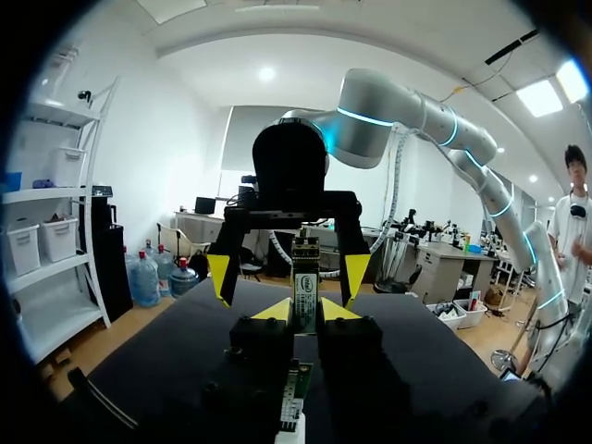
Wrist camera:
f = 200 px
1. Looking at this photo, is the surface at 180,151 or the surface at 303,104 farther from where the picture was taken?
(A) the surface at 180,151
(B) the surface at 303,104
(B) the surface at 303,104
2. Please compute the straight-line distance between the surface at 303,104 and the surface at 400,268.
(A) 7.92m
(B) 2.74m
(C) 5.56m
(D) 3.90m
(B) 2.74m
3. Given 1m, is the surface at 289,104 nearer the camera than that?
(A) Yes
(B) No
(B) No
4. depth check: the surface at 211,147 beyond the surface at 400,268?
(A) No
(B) Yes
(B) Yes
5. need distance the surface at 163,289 to the surface at 194,131
(A) 0.30m
(B) 2.25m
(C) 0.59m
(D) 1.16m
(B) 2.25m
